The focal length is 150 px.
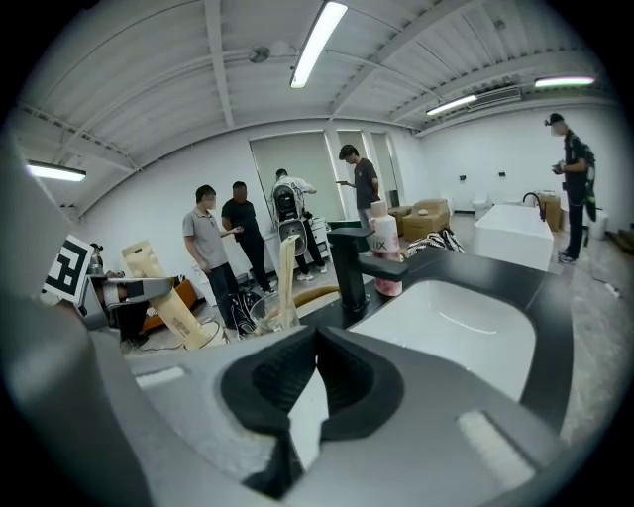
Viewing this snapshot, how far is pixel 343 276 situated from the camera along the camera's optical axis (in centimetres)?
30.2

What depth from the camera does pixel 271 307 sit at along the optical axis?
0.279 m

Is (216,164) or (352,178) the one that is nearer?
(216,164)

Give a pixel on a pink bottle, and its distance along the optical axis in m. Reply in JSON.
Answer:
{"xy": [383, 253], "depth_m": 0.295}

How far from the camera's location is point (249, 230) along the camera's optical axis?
188.5 cm

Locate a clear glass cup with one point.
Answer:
[266,314]

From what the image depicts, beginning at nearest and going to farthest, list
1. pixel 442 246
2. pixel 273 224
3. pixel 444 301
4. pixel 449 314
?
pixel 449 314 < pixel 444 301 < pixel 442 246 < pixel 273 224

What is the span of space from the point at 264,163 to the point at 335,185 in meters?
1.490

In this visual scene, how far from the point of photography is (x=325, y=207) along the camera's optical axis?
9.926 ft

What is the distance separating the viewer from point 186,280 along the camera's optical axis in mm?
2130

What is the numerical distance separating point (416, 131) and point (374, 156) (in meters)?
2.188

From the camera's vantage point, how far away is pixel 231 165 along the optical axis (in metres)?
2.137

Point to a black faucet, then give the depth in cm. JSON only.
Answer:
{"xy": [348, 265], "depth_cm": 28.6}

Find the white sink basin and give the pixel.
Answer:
(466, 327)

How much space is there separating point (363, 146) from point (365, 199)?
7.481ft

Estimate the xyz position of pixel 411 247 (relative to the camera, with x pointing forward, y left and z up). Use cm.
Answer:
(118.4, -82.2, 5.8)

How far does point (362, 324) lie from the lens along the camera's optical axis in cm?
28.7

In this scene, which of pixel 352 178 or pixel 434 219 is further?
pixel 352 178

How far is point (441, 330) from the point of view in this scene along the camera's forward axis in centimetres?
22.0

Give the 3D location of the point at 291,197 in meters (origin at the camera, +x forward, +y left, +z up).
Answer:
(1.759, 0.321, 0.692)

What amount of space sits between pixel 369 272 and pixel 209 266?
159.8cm
